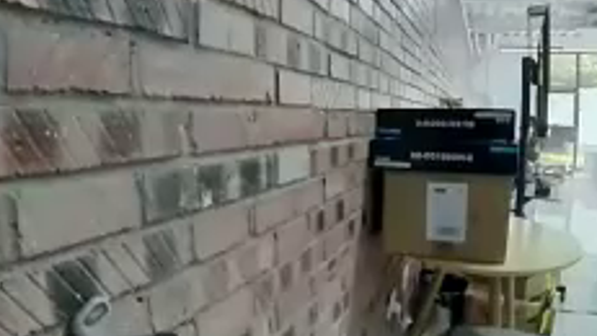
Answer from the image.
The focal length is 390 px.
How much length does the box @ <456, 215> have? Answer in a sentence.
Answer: The physical length of the box @ <456, 215> comes to roughly 30.7 cm.
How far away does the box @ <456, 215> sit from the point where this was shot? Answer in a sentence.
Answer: The box @ <456, 215> has a depth from the camera of 91.8 cm.
